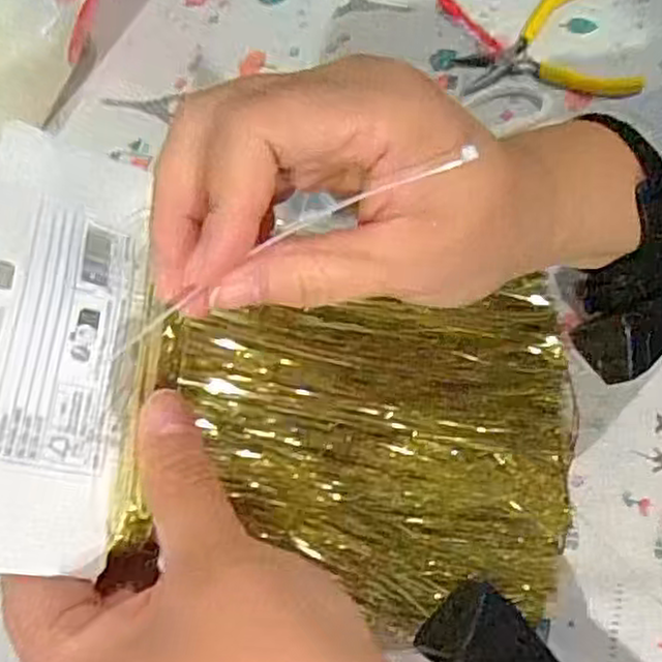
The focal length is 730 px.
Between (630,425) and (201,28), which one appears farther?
(201,28)

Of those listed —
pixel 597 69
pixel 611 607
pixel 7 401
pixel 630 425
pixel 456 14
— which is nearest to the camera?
pixel 7 401

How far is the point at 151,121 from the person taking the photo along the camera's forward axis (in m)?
0.491

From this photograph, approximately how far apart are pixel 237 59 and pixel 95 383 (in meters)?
0.311

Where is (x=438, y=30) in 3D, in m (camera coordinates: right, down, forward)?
(0.074, -0.197, 0.474)

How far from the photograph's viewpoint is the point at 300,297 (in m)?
0.215

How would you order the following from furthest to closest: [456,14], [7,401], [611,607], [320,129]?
[456,14] > [611,607] > [7,401] > [320,129]

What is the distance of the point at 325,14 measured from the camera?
505mm

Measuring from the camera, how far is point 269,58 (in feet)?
1.635

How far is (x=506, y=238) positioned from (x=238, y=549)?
12.4cm

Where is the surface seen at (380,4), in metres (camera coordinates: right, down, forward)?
(0.038, -0.222, 0.500)

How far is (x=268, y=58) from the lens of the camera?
49.9cm

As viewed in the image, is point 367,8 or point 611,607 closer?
point 611,607

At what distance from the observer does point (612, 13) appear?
44.9 centimetres

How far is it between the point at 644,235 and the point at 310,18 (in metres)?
0.319

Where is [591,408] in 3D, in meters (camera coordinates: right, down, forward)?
(0.126, 0.037, 0.330)

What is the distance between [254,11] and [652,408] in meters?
0.380

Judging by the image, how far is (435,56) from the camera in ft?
1.526

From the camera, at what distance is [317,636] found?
20.5cm

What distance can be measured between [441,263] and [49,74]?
0.329 m

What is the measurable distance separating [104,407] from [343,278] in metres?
0.098

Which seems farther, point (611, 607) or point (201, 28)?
point (201, 28)

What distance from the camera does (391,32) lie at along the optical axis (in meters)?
0.484
